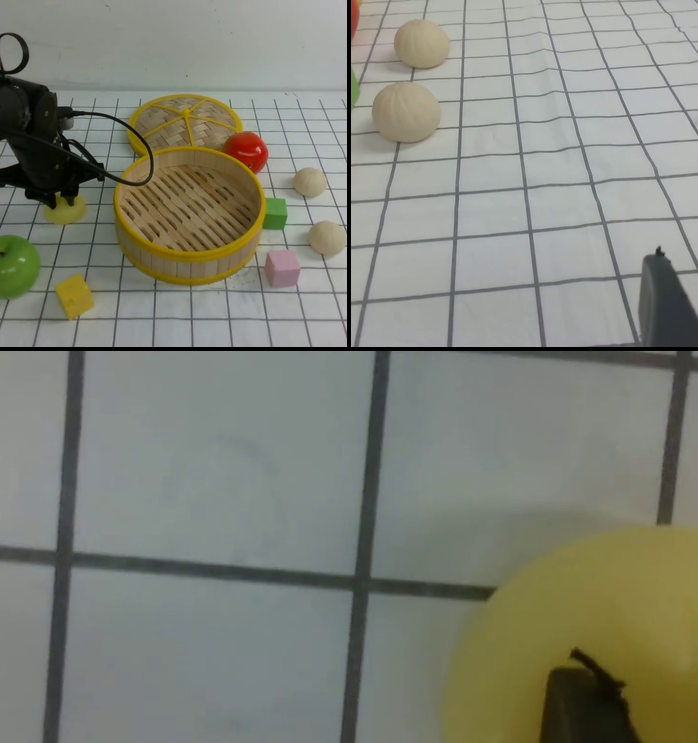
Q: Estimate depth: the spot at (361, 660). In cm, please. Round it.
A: 14 cm
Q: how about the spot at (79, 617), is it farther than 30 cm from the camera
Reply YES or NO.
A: NO
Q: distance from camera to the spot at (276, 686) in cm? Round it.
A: 14 cm
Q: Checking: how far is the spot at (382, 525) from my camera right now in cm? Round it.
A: 14 cm
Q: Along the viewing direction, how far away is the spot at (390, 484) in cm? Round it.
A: 14 cm
